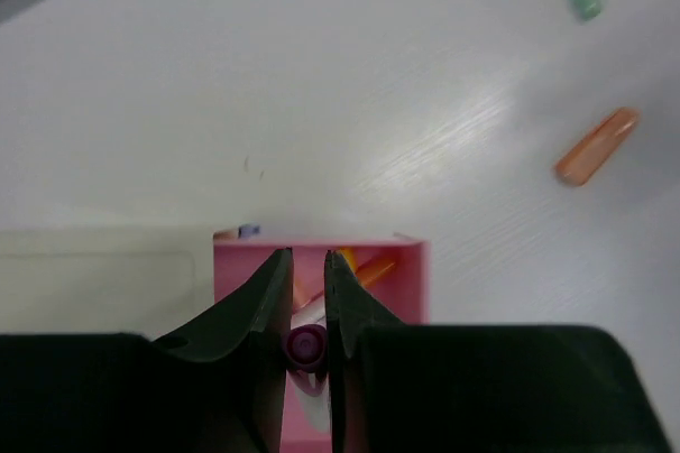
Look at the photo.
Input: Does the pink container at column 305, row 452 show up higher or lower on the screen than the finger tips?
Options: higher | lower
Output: lower
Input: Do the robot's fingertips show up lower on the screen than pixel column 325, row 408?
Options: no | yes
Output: no
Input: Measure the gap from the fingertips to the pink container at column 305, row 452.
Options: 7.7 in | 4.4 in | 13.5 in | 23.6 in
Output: 7.7 in
